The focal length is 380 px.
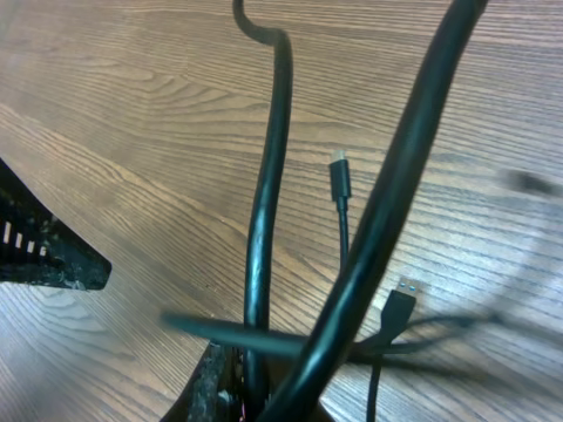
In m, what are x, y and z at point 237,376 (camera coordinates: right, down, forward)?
(-0.008, 0.030, 0.069)

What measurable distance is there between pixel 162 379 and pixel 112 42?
0.46m

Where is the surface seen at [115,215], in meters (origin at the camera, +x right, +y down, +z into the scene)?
(-0.192, 0.005, 0.429)

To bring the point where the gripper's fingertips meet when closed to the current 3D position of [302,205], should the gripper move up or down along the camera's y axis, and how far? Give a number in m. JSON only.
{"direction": "up", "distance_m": 0.039}

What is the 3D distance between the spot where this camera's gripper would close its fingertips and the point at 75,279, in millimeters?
94

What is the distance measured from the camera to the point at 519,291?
252mm

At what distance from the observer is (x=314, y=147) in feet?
1.12

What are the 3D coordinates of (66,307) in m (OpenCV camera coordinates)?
(-0.250, 0.112, 0.425)

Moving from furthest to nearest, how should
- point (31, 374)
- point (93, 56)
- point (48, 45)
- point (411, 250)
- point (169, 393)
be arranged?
1. point (48, 45)
2. point (93, 56)
3. point (31, 374)
4. point (169, 393)
5. point (411, 250)

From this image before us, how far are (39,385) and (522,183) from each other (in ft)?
1.67

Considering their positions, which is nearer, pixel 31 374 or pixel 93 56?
pixel 31 374

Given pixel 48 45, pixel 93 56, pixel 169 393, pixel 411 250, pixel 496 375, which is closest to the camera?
pixel 496 375

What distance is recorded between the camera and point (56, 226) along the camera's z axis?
13.5 cm

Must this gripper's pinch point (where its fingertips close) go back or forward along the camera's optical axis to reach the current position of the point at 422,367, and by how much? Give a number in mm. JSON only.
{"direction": "forward", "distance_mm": 168}

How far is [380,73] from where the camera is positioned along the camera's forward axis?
33.4 centimetres

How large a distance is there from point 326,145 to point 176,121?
0.615 feet

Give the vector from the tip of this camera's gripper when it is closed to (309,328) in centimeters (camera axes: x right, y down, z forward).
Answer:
(2.7, 5.8, 20.7)

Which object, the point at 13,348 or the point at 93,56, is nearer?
the point at 13,348

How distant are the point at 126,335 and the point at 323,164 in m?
0.26

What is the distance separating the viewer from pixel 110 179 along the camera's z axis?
0.45 metres

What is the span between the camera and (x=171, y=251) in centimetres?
38.0

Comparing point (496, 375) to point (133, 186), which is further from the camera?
point (133, 186)

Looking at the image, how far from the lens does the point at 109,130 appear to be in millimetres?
475

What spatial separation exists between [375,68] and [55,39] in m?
0.55

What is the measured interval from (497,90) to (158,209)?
1.066 feet

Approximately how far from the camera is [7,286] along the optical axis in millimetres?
483

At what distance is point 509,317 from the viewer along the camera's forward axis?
0.821 feet
